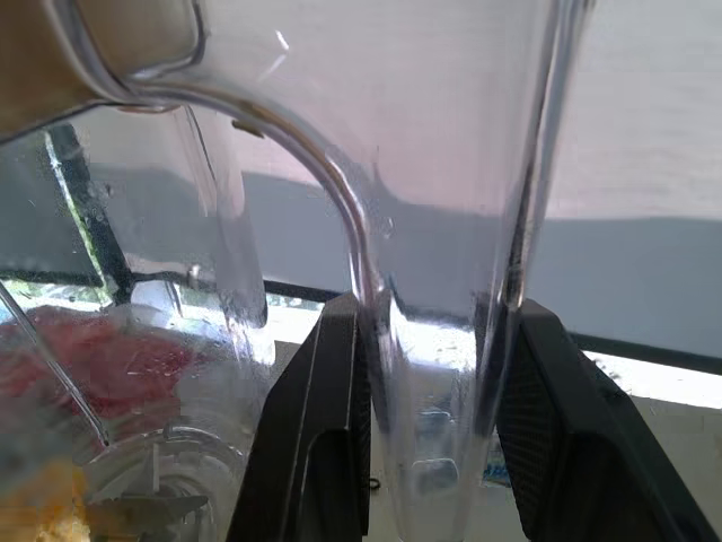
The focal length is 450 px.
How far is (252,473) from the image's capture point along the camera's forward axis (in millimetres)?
58

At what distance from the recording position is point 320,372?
6.8 centimetres

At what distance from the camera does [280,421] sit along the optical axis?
6.2cm

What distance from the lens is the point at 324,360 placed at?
2.75 inches

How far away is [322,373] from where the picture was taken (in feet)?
0.22

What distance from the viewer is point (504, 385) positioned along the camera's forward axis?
77mm

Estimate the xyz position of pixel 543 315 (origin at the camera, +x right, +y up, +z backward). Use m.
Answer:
(0.032, -0.008, -0.074)

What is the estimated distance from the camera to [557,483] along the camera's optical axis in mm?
66

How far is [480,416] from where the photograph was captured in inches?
3.24

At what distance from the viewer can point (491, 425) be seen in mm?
82

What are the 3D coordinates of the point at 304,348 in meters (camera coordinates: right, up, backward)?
(-0.008, -0.013, -0.074)

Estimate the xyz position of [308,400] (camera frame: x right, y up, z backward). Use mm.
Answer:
(-6, -19, -65)
